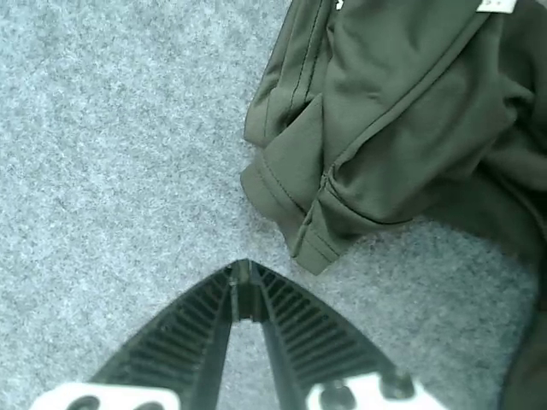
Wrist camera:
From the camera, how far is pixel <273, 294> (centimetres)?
About 11.5cm.

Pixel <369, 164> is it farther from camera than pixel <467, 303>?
No.

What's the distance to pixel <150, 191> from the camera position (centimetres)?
About 22.8cm.

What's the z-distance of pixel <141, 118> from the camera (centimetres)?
About 22.5cm.

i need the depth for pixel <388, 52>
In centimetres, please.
About 17.6cm.

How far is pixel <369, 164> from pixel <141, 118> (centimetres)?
About 13.2cm.

